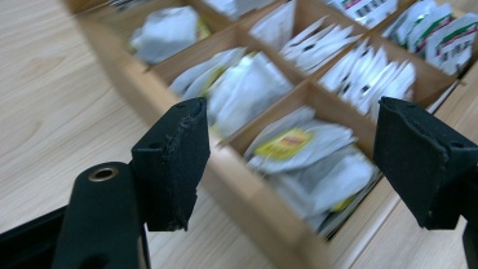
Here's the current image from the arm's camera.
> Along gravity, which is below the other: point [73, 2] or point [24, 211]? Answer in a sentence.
It's point [24, 211].
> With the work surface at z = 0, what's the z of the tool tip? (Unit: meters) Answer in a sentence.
I'd estimate 0.105 m.
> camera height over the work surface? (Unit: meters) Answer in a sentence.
The camera is at 0.198 m.
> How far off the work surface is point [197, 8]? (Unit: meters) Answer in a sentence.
It's 0.067 m up.
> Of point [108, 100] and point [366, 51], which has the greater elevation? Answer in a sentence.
It's point [366, 51].
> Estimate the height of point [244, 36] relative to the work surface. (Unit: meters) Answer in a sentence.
Its height is 0.072 m.
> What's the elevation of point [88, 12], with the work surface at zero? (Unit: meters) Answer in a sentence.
Its height is 0.075 m.
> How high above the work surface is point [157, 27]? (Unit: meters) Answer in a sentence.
Its height is 0.063 m.
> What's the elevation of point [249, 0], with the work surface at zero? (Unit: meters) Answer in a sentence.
It's 0.068 m up.
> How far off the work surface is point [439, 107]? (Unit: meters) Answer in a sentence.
Its height is 0.073 m.
